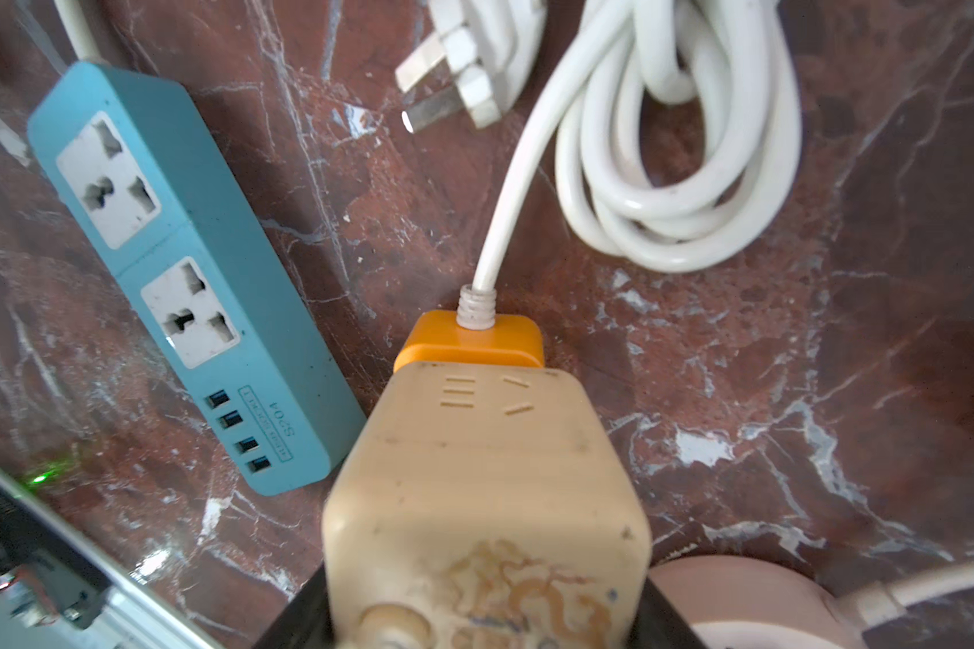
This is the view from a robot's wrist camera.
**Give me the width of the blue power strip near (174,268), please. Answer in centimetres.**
approx. 5.7 centimetres

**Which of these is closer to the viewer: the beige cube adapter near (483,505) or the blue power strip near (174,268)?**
the beige cube adapter

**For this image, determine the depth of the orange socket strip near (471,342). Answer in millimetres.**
approx. 117 millimetres

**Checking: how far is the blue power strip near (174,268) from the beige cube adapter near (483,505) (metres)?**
approx. 0.149 metres

